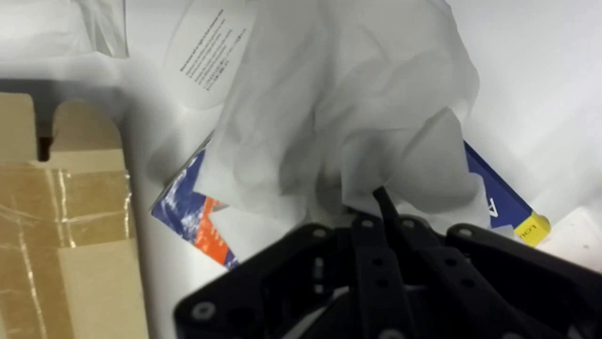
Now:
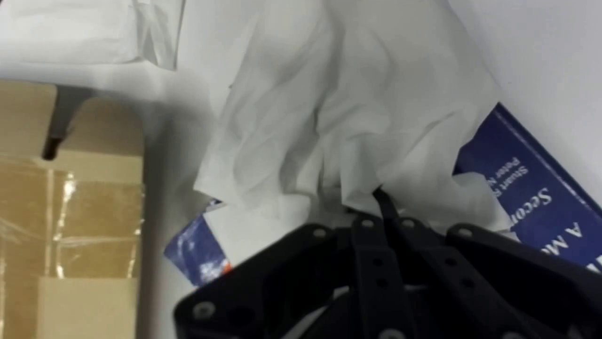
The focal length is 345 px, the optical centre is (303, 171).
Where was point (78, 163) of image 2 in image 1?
[69, 161]
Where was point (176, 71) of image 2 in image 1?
[129, 58]
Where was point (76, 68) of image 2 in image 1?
[33, 63]
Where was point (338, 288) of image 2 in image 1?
on the gripper
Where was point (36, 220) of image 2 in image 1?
[45, 207]
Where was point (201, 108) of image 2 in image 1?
[158, 91]
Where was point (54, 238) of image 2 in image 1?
[63, 219]
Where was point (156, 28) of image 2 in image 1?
[103, 20]
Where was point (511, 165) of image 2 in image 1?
hidden
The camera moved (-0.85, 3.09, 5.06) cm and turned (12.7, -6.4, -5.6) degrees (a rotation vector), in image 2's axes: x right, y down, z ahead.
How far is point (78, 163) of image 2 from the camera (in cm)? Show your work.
Same point in image 1: (69, 161)
Lens distortion: small
Corrected for the turn = (69, 161) rotated by (-12.7, 6.4, 5.6) degrees = (118, 216)
Shift in y = 216 - 163 = 53 px
Pixels from centre = 216 - 171 = 45 px
Depth = (focal length · move down - pixels from centre · move ahead) / shift = (345 · 3.09 - 45 · 5.06) / 53 = (1066.05 - 227.7) / 53 = 838.35 / 53 = 15.8 cm
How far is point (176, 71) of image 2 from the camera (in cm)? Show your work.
Same point in image 1: (129, 58)
Lens distortion: small
Corrected for the turn = (129, 58) rotated by (-12.7, 6.4, 5.6) degrees = (189, 128)
Shift in y = 128 - 71 = 57 px
Pixels from centre = 128 - 171 = -43 px
Depth = (focal length · move down - pixels from centre · move ahead) / shift = (345 · 3.09 - (-43) · 5.06) / 57 = (1066.05 - (-217.58)) / 57 = 1283.63 / 57 = 22.5 cm
